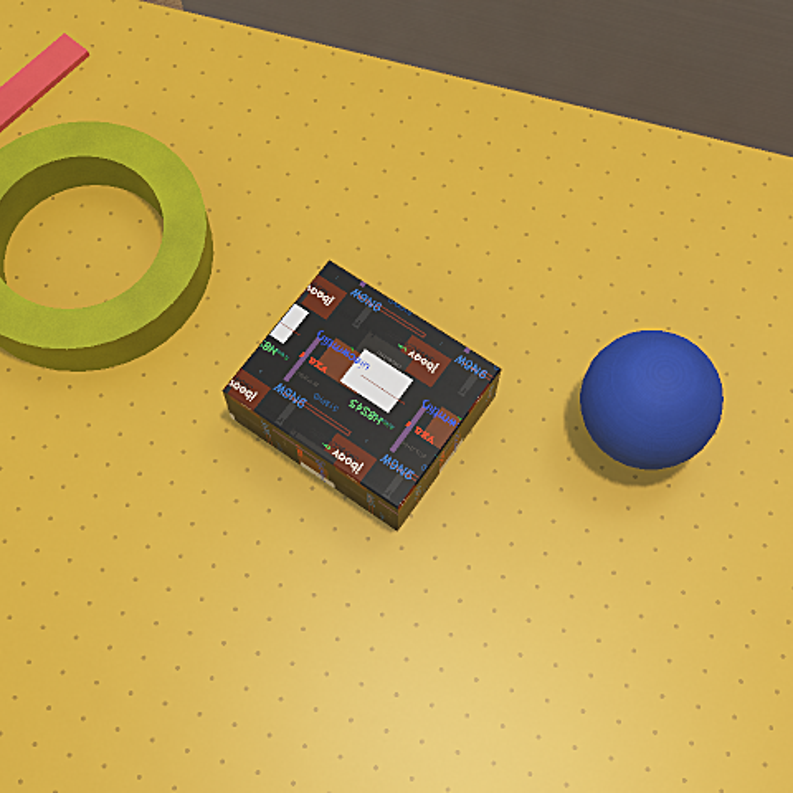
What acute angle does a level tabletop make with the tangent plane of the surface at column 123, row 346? Around 89°
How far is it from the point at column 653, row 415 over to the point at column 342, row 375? Around 12.4 cm
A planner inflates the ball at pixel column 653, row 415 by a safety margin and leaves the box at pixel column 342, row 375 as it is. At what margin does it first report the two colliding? Around 3.3 cm
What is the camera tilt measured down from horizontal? Around 68°
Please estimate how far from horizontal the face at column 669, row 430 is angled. Around 47°
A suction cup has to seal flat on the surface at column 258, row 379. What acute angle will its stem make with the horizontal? Around 90°
